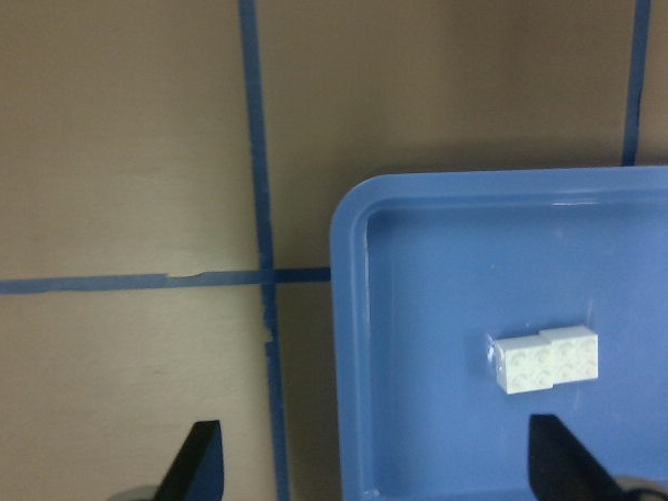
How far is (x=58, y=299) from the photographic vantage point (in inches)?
13.02

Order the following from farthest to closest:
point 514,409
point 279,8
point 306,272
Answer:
point 514,409 → point 306,272 → point 279,8

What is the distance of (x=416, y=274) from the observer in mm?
342

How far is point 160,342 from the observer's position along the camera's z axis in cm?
34.2

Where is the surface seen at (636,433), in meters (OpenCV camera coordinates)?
(0.226, 0.137, 0.381)

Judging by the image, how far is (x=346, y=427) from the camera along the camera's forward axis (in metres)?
0.33

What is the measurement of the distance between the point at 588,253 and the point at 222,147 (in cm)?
25.4

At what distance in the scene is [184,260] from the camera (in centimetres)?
33.1

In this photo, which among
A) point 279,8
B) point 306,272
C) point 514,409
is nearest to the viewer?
point 279,8

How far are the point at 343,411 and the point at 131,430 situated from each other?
0.497ft

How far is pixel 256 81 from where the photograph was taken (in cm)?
31.0

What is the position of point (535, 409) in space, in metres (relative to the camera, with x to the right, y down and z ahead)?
(0.147, 0.116, 0.371)

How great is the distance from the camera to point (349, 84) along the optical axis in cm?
31.4

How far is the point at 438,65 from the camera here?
1.034 feet

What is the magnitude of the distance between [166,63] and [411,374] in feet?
0.85

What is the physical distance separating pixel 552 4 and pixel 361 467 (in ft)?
1.06

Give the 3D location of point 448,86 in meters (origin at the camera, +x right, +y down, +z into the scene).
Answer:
(0.071, -0.103, 0.319)

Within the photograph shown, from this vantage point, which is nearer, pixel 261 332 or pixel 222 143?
pixel 222 143

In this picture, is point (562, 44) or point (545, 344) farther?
point (545, 344)

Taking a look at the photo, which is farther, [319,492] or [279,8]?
[319,492]

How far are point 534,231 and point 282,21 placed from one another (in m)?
0.21

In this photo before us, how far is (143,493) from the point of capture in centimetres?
35.9

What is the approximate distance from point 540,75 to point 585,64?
0.097 ft
